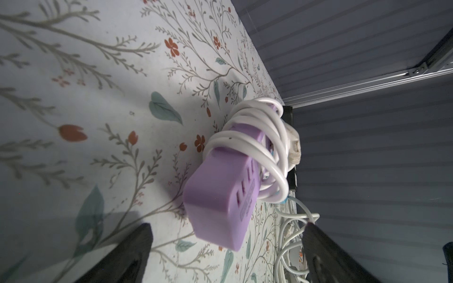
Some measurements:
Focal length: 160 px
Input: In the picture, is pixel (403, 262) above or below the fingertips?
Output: below
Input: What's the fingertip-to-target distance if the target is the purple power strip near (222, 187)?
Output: 2.6 centimetres
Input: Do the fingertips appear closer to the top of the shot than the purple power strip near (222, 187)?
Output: no
